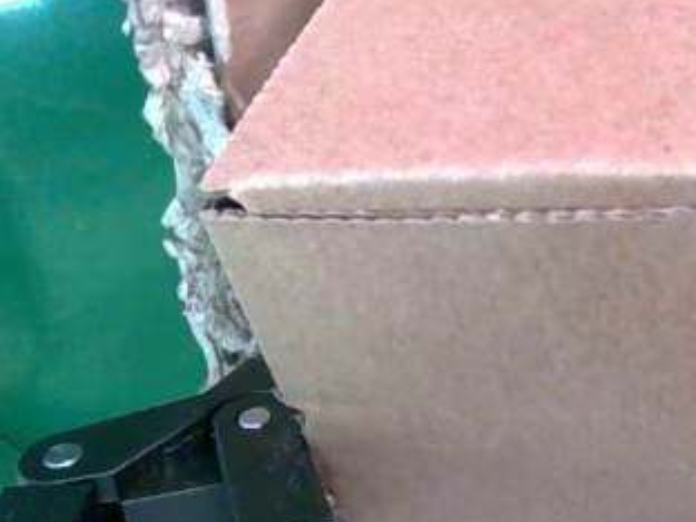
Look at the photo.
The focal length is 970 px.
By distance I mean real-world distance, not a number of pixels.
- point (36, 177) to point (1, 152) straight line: 5 cm.
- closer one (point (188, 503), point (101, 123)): Point (188, 503).
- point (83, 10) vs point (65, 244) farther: Point (65, 244).
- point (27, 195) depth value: 104 cm.
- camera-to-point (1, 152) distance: 103 cm.
